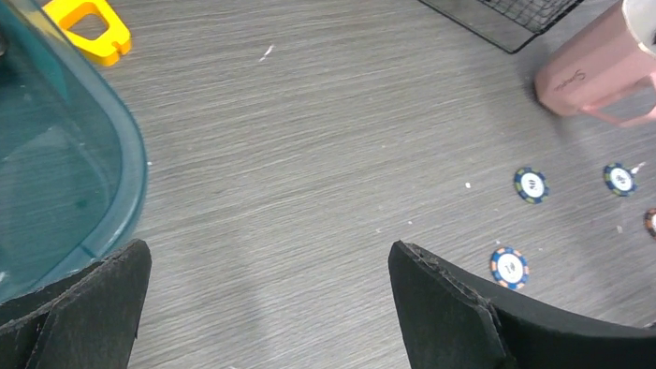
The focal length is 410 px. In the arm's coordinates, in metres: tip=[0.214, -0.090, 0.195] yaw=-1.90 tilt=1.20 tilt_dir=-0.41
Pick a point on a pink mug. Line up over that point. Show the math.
Pink mug: at (609, 63)
Spot straight below the gripper: (228, 291)
Gap right in the picture ~ 0.352 m
Gap up in the picture ~ 0.215 m
Picture right, in the arm's axes = (cos(yaw), sin(yaw)) = (cos(-1.90), sin(-1.90)) = (-0.323, -0.946)
Picture up, in the arm's axes = (-sin(yaw), cos(yaw)) = (0.946, -0.323)
Move = gap right * picture right + gap up * picture up = 0.352 * (-0.323, -0.946) + 0.215 * (0.946, -0.323) = (0.090, -0.402) m
New position = tip + move = (0.214, -0.090) + (0.090, -0.402) = (0.304, -0.492) m
Length of the move = sqrt(0.090**2 + (-0.402)**2) = 0.412 m
Lined up to begin with (within 0.02 m)? 0.412 >= 0.02, so no
